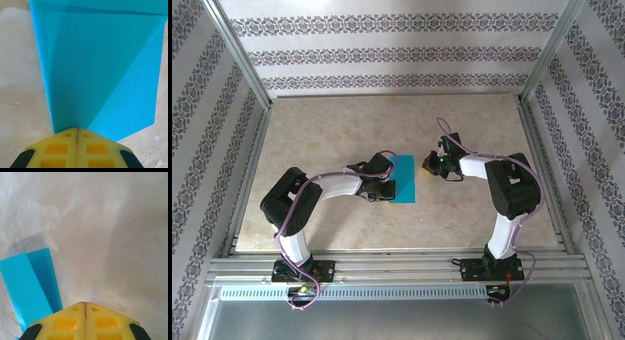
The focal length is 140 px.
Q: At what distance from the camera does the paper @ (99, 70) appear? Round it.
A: 9 cm.
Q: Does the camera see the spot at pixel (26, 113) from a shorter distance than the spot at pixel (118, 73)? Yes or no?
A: Yes.
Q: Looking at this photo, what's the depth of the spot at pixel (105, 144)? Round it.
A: 7 cm.
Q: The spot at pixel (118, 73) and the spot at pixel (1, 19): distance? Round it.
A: 7 cm.
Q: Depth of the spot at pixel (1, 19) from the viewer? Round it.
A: 6 cm.
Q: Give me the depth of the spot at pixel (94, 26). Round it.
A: 8 cm.
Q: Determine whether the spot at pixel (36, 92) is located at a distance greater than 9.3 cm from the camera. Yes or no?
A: No.
